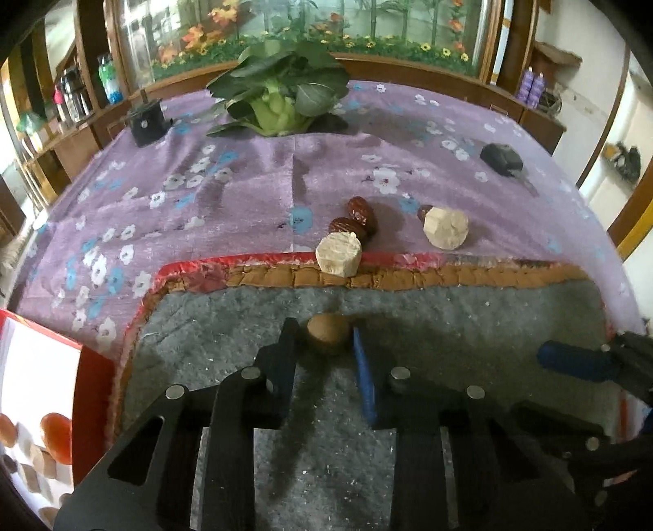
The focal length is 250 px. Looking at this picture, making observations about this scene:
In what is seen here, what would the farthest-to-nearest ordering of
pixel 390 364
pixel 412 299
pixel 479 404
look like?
pixel 412 299
pixel 390 364
pixel 479 404

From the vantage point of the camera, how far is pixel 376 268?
0.14 m

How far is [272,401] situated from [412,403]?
43mm

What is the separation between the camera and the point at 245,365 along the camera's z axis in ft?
0.38

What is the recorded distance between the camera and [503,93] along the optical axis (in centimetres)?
81.2

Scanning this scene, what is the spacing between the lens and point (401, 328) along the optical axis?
12.7 cm

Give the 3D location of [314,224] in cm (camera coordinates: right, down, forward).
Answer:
(-0.6, -2.9, 17.0)

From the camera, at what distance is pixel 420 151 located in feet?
0.81

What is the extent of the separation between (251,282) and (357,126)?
0.794 ft

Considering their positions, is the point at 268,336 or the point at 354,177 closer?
the point at 268,336

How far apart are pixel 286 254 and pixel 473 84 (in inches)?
53.62

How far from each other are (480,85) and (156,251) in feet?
4.70

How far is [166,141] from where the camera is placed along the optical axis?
0.27m

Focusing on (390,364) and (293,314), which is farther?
(293,314)

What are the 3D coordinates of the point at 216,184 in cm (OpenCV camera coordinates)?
(-9.7, -7.5, 20.4)

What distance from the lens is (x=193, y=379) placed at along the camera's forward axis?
0.11 meters

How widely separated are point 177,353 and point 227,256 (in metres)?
0.07

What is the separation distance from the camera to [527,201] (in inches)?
8.28

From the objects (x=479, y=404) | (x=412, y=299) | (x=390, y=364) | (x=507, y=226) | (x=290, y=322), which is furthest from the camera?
(x=507, y=226)

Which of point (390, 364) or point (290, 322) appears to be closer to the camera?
point (390, 364)

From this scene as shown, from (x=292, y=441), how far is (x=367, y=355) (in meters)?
0.06

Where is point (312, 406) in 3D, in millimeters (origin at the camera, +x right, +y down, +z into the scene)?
(-5, 65, 106)

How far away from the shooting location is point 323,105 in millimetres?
196
